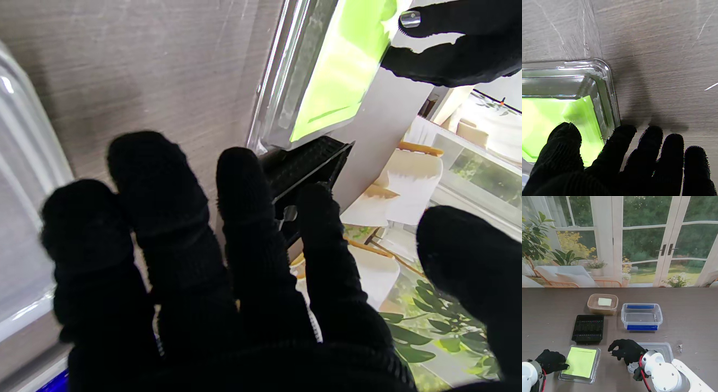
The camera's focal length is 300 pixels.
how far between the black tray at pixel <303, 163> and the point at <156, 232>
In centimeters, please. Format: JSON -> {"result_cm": 25.3}
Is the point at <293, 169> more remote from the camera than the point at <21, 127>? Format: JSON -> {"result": true}
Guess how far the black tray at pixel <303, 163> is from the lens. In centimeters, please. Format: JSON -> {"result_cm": 30.1}
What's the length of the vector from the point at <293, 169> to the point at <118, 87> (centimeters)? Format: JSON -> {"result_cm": 18.9}
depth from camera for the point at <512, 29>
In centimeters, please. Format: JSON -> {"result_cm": 20.2}
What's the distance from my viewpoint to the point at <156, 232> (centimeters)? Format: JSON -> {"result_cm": 5.9}
